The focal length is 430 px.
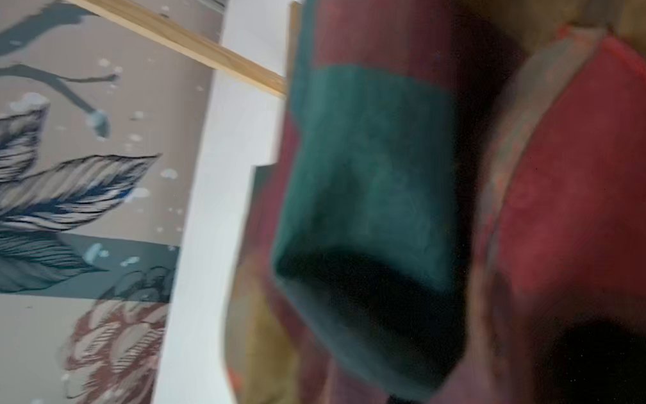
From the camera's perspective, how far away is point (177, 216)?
32.56 inches

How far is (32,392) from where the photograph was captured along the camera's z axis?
69.5 centimetres

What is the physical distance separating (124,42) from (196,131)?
17.6 cm

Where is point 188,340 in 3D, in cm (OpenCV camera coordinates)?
(-17.7, 17.6, 67.3)

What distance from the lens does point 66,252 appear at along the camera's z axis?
725 millimetres

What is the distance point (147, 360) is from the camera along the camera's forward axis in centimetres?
78.4

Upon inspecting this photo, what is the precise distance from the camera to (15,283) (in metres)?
0.69

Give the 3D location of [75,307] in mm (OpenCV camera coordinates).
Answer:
(-345, 137, 728)

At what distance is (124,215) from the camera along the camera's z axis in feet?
2.55

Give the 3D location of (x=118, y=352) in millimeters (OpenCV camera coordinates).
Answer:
(-300, 209, 759)

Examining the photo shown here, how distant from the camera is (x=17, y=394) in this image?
0.69 metres

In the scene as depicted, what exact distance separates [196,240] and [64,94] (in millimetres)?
285

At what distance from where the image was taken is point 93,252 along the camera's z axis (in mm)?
746

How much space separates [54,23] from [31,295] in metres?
0.37

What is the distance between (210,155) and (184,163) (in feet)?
0.36

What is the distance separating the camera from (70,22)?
0.74m
